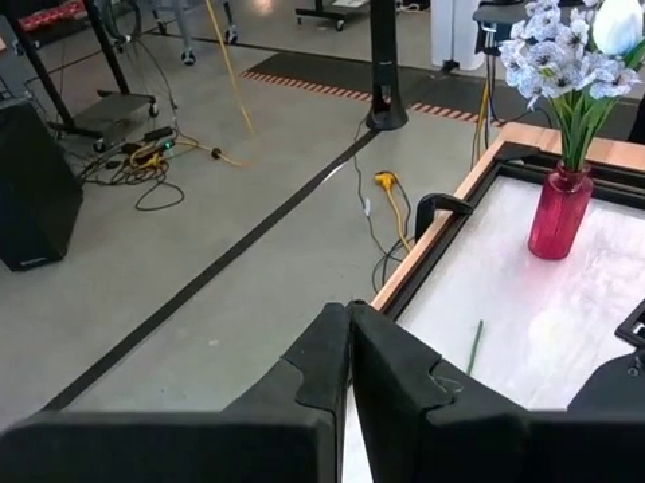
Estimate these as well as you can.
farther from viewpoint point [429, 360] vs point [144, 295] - Point [144, 295]
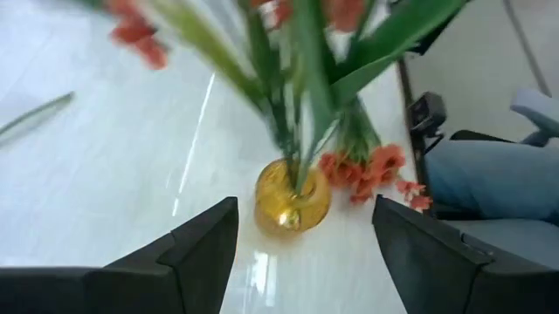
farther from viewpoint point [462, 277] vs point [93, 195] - Point [93, 195]
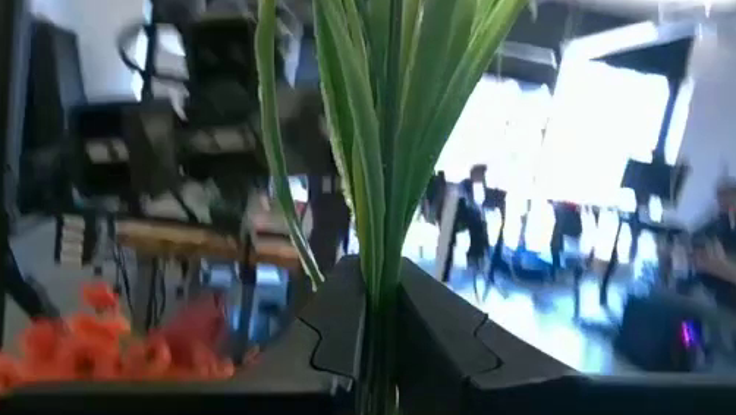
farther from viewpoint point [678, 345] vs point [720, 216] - Point [720, 216]
